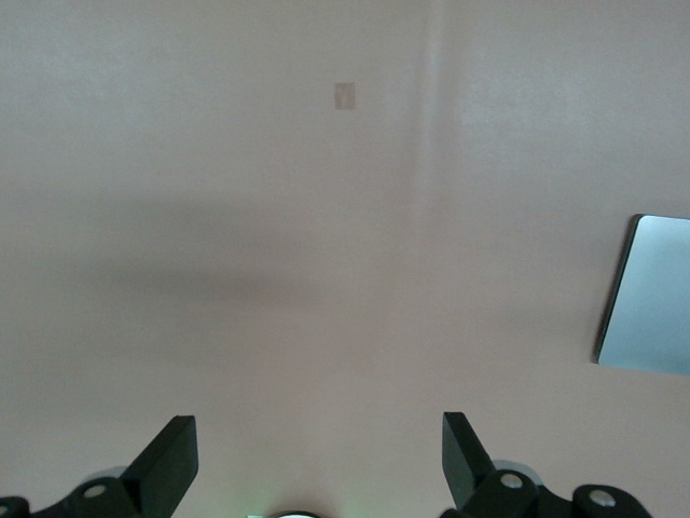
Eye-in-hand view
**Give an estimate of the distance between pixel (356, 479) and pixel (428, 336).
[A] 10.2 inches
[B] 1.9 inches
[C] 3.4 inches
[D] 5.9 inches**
A

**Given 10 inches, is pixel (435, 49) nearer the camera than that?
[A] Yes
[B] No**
B

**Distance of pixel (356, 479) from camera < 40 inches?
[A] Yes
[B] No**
A

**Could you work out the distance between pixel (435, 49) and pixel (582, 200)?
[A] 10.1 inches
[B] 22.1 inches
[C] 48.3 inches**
A

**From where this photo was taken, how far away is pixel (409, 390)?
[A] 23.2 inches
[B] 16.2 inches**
A

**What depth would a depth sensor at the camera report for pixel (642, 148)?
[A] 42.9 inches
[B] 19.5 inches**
B

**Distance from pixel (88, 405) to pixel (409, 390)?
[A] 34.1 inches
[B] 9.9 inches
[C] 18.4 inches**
C

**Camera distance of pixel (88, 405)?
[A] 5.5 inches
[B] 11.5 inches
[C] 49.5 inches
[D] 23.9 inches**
D

